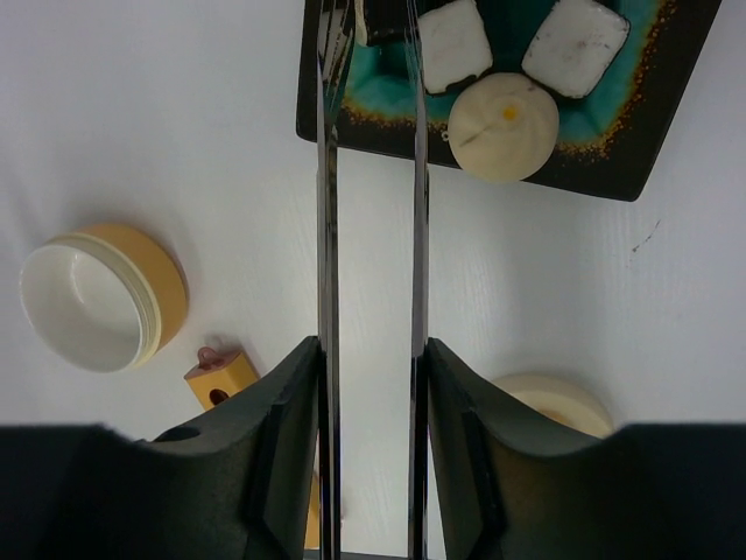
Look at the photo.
Does the food near (504, 123) appear on the left or right relative to the tool tip? Answer in a sentence.
In this image, the food near (504, 123) sits on the gripper's right.

Depth estimate for the cream-yellow bowl near (101, 288), please. Answer in a sentence.
By my estimate, the cream-yellow bowl near (101, 288) is 39.7 centimetres from the camera.

Ignoring left-right and up-down, how far ahead of the fingers along the tool axis is the food near (504, 123)? Answer in a sentence.
Projected onto the approach axis, the distance from the fingertips to the food near (504, 123) comes to 12.9 centimetres.

Quick one: lateral offset from the jaws to the cream-yellow bowl near (101, 288)? Answer in a sentence.
The lateral shift required before the jaws line up with the cream-yellow bowl near (101, 288) is 24.0 centimetres to the left.

